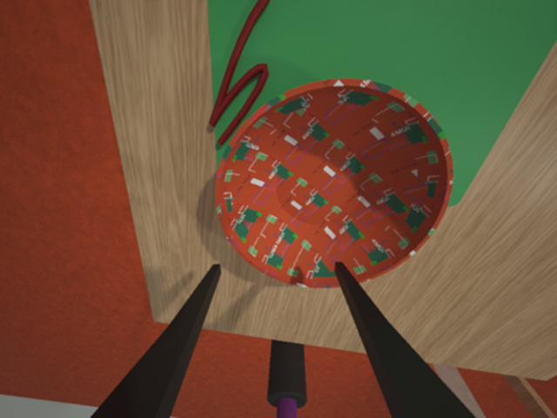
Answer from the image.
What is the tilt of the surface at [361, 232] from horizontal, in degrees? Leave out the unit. 39
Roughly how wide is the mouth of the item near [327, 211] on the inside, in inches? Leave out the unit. 7
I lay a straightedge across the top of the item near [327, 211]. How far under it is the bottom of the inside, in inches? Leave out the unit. 2
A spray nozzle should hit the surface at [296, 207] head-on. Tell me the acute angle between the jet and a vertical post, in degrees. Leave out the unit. 0
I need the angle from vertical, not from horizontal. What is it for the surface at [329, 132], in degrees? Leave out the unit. 54
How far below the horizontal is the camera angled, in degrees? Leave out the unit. 60
